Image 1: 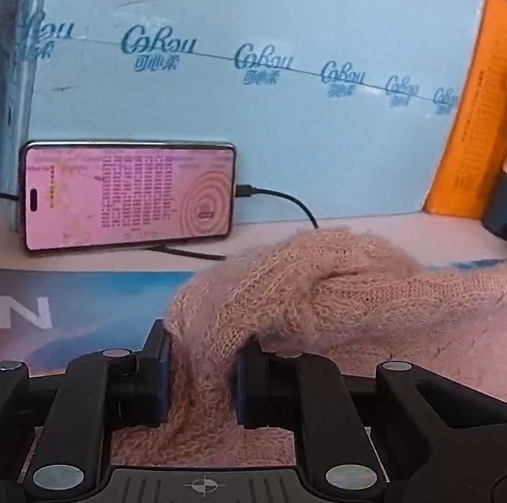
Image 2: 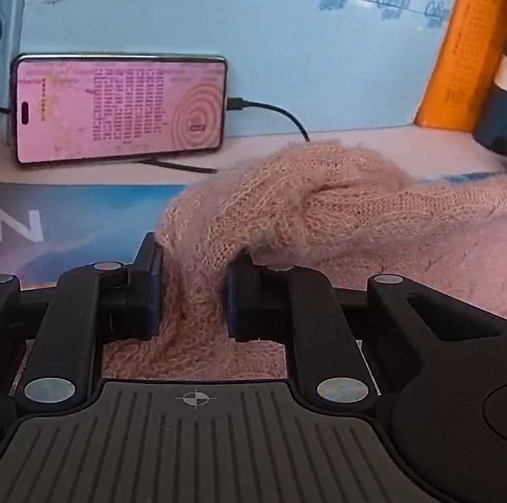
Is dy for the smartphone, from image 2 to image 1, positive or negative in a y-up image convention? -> negative
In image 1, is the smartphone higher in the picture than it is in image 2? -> no
